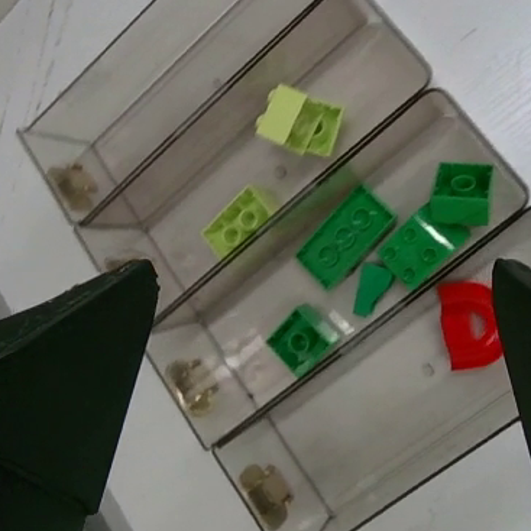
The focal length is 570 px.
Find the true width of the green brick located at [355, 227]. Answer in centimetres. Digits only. 3
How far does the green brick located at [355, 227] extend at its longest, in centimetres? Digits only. 6
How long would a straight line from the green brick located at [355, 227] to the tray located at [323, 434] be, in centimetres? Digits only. 14
